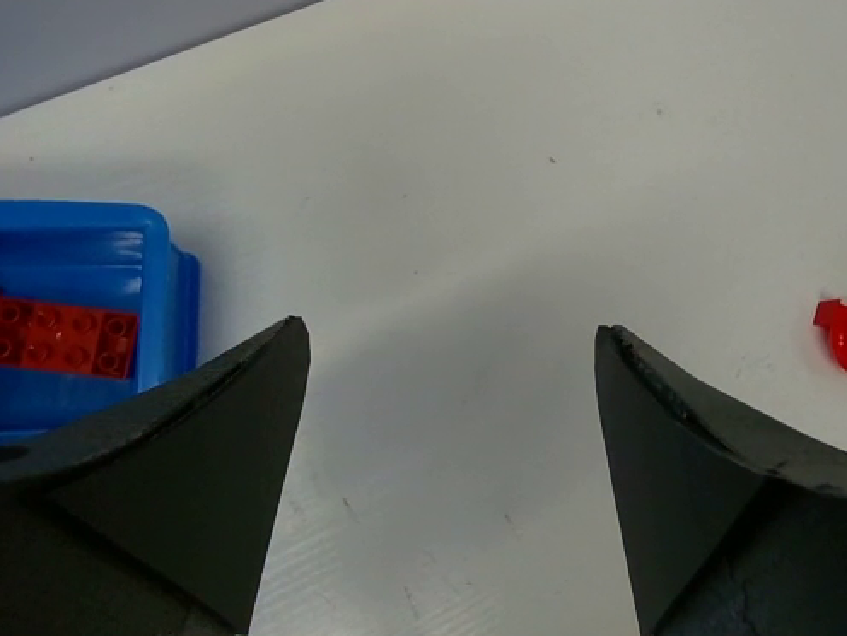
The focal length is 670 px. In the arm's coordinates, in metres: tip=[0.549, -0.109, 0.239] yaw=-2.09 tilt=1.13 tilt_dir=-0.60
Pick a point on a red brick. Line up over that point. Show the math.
Red brick: at (60, 337)
Going straight down, the gripper lands at: (395, 383)
Gap right in the picture ≈ -0.160 m
Gap up in the picture ≈ 0.017 m
Picture right, in the arm's axes = (cos(yaw), sin(yaw)) = (cos(-2.09), sin(-2.09)) = (-0.496, -0.868)
Picture up, in the arm's axes = (-sin(yaw), cos(yaw)) = (0.868, -0.496)
Move = gap right · picture right + gap up · picture up = -0.160 · (-0.496, -0.868) + 0.017 · (0.868, -0.496) = (0.094, 0.130) m
Target = tip + move = (0.549, -0.109) + (0.094, 0.130) = (0.643, 0.021) m
Length of the move = √(0.094² + 0.130²) = 0.160 m
Lined up before moving (within 0.02 m)? 0.160 ≥ 0.02, so no
